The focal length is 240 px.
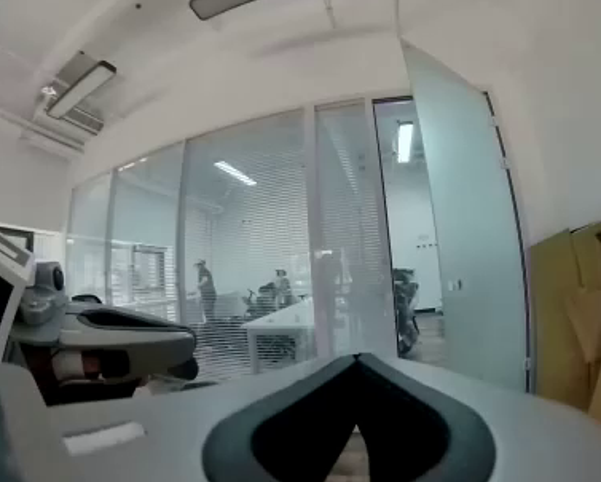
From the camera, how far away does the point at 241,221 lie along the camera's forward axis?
166.9 cm

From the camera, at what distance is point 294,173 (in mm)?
1575

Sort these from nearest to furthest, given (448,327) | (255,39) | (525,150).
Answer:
(448,327) < (525,150) < (255,39)

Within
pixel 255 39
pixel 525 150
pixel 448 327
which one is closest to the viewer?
pixel 448 327

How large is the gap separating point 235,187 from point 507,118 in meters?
1.948

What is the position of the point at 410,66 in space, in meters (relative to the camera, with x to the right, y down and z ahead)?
(0.478, -0.845, 0.908)

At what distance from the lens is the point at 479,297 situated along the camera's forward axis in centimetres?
88.2

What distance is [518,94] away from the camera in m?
1.065

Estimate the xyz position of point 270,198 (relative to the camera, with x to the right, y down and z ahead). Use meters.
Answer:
(-0.204, -0.278, 1.613)

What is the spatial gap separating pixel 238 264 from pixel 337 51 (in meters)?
1.740

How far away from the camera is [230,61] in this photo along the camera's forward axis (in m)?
1.934

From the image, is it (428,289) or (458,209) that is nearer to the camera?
(458,209)

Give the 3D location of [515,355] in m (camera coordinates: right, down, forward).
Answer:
(1.210, 0.697, 0.961)

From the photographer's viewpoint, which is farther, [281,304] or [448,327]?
[281,304]

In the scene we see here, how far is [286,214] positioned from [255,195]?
0.270 m

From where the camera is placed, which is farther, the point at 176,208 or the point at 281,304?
the point at 176,208

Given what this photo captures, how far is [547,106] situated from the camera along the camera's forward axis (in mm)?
821

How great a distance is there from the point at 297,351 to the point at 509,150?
1.867 metres

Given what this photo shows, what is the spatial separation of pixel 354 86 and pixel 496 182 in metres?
1.166

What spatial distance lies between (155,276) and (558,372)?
265.7 centimetres

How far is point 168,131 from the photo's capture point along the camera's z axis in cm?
206.1

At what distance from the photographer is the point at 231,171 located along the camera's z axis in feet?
5.737

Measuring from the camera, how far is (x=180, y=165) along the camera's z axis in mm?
1939
